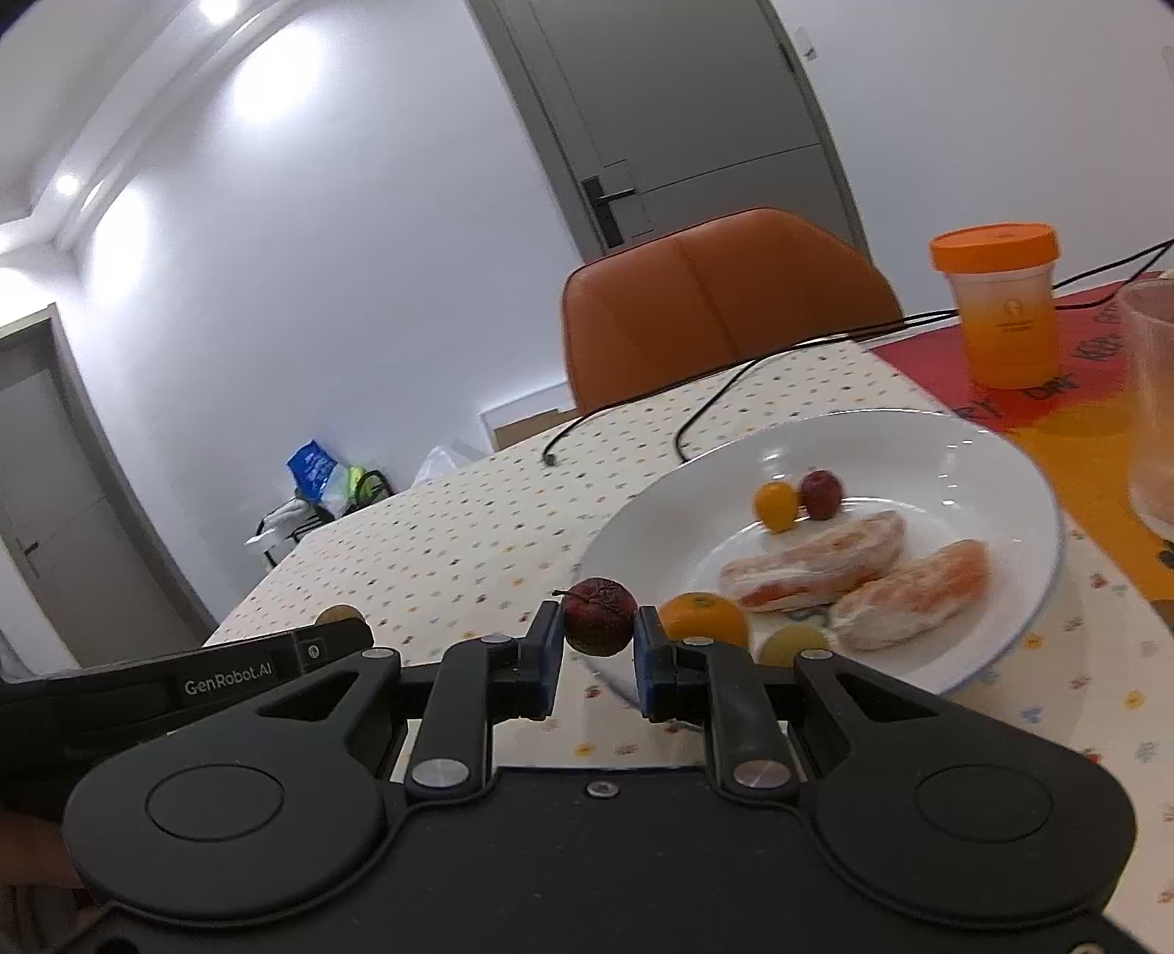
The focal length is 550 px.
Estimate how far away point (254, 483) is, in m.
2.024
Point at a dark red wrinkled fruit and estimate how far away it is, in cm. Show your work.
Location: (596, 607)
Edges: (590, 578), (609, 655)
Size in the image = sqrt((609 - 590)^2 + (655 - 578)^2) = 79 px
Physical size: about 2.1 cm
Depth = focal length * physical size / size in the image = 550 * 2.1 / 79 = 14.6 cm
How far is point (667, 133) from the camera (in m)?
1.392
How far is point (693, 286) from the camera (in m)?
0.693
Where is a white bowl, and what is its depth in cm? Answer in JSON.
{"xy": [955, 481], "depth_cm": 21.4}
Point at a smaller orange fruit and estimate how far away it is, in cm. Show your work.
Location: (776, 501)
Edges: (759, 488), (794, 522)
Size in the image = sqrt((794 - 759)^2 + (522 - 488)^2) = 49 px
Physical size: about 2.4 cm
Depth = focal length * physical size / size in the image = 550 * 2.4 / 49 = 26.9 cm
